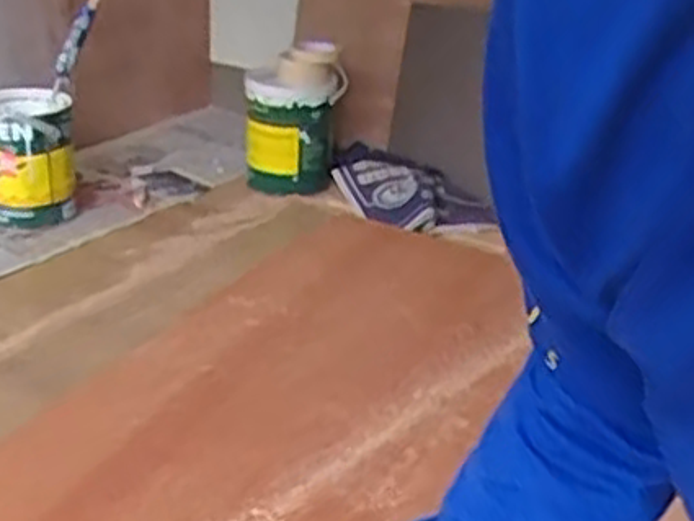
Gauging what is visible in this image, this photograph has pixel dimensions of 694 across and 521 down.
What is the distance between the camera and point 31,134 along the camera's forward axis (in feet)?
5.336

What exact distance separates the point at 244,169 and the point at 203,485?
1.043m

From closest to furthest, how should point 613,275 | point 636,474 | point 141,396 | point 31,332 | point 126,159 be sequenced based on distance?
point 613,275 < point 636,474 < point 141,396 < point 31,332 < point 126,159

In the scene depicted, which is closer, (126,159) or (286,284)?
(286,284)

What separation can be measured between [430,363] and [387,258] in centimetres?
31.1

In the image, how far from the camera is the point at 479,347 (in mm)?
1329

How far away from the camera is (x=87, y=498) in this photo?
1.002 m

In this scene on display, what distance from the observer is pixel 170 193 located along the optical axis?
1917mm

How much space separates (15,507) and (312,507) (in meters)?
0.290

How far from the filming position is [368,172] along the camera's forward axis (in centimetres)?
189.2

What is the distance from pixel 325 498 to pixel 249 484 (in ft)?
0.265

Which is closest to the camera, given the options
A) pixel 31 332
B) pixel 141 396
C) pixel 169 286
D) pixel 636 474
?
pixel 636 474

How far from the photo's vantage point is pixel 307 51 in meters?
1.841

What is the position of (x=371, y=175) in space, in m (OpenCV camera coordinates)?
(0.045, -0.158, 1.883)

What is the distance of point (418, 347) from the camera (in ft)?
4.361

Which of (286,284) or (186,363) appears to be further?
(286,284)

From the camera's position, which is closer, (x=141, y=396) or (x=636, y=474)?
(x=636, y=474)

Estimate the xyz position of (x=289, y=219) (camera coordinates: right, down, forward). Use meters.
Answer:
(-0.100, -0.071, 1.771)

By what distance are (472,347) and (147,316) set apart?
45.9cm

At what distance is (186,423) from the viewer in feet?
3.719

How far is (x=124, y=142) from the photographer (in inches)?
83.54

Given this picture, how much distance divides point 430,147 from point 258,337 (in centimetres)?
79.2

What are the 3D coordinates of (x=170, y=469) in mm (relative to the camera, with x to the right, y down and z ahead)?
(-186, 220, 1063)
